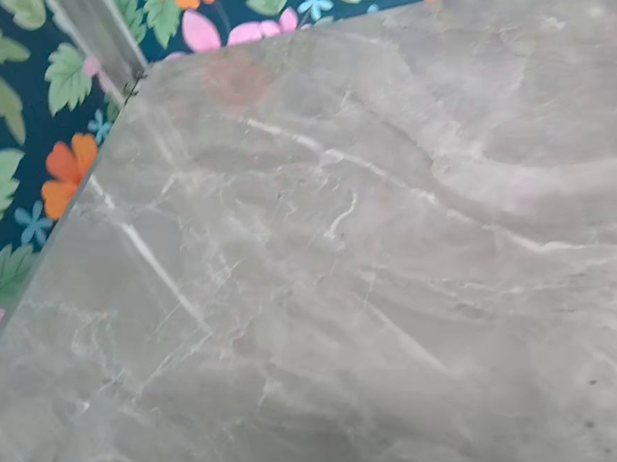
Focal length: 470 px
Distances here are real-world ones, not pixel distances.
How far are the spot at pixel 426,161 and the spot at pixel 206,134 from each other? A rough figure will do. Say it as you would aloud.
=> nineteen centimetres
How much distance lies between the spot at pixel 69,446 and the spot at pixel 303,24, point to point? A rough figure will do. Say it as you would aloud.
=> forty centimetres
Need depth of the spot at pixel 90,268 from the camera. A rough figure will do. Say it as you would aloud.
=> thirty-two centimetres
Now find how far the spot at pixel 313,234 is from the spot at pixel 90,268. A rough figure will do. Say it as you would aloud.
=> fifteen centimetres
